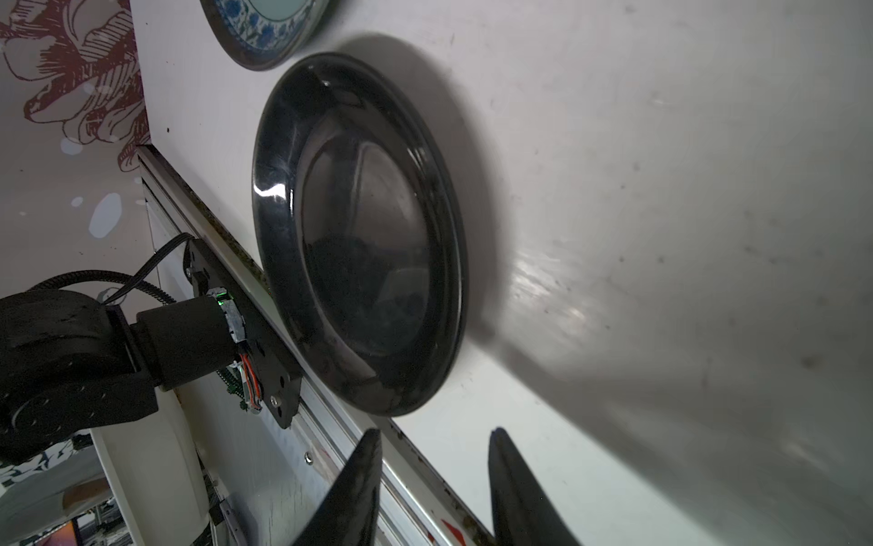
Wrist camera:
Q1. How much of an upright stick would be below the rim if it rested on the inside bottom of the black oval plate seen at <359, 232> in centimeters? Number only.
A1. 1

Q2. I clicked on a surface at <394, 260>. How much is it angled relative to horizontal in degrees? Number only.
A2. 0

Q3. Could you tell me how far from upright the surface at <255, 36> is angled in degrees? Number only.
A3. 56

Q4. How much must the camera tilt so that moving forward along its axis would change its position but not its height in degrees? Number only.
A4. 49

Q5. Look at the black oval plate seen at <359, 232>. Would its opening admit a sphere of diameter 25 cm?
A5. no

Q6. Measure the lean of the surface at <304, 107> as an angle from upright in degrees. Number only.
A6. 67

